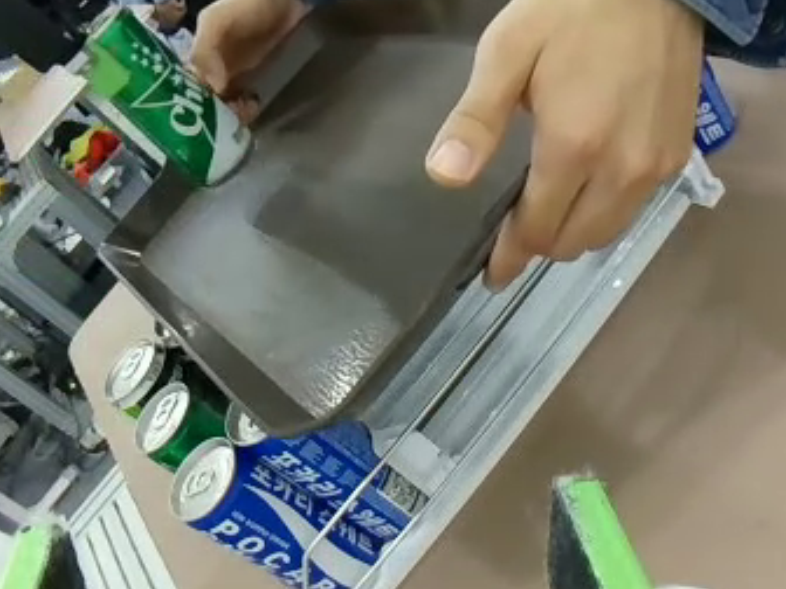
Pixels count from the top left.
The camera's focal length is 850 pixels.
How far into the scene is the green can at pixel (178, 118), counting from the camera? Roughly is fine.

53 centimeters.

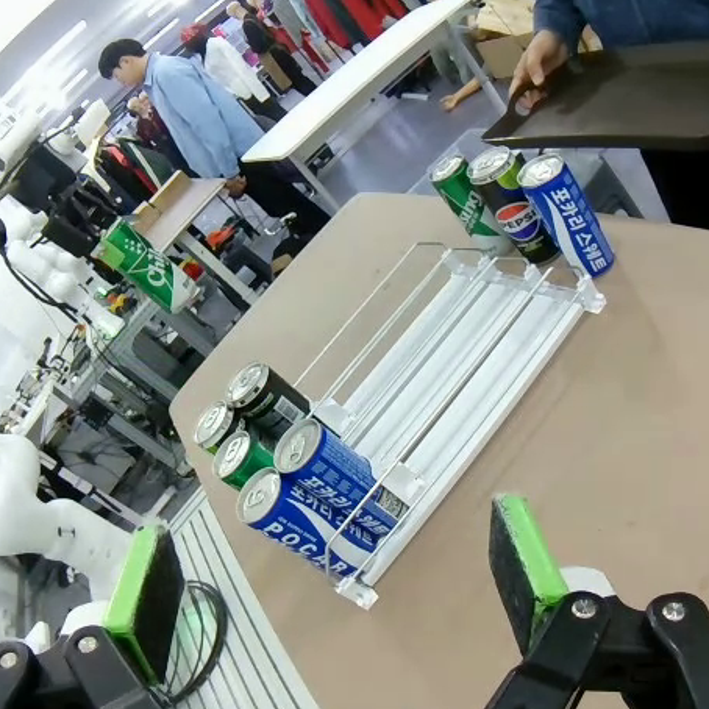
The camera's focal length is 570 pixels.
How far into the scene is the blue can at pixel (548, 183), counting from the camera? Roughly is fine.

50 centimeters.

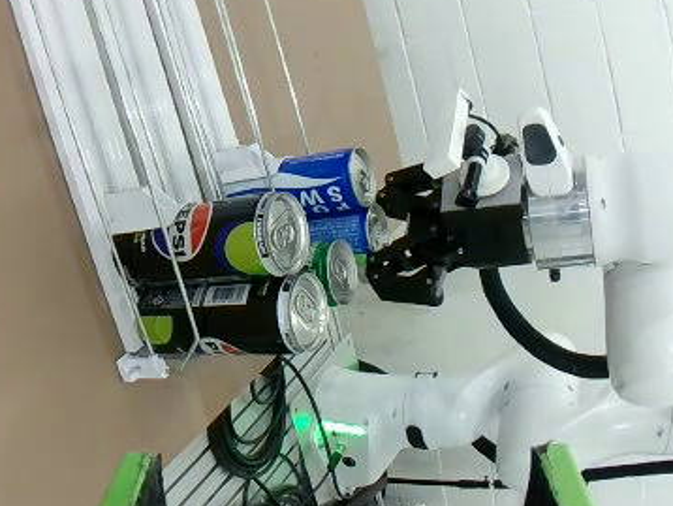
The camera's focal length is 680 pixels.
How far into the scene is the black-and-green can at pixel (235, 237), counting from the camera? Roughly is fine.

43 centimeters.

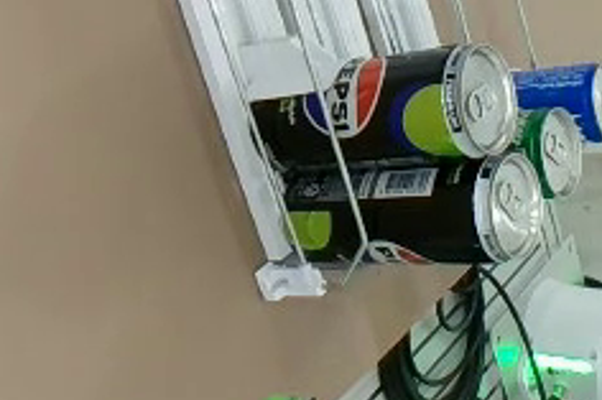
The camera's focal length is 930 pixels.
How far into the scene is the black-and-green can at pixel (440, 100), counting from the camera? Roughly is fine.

42 centimeters.

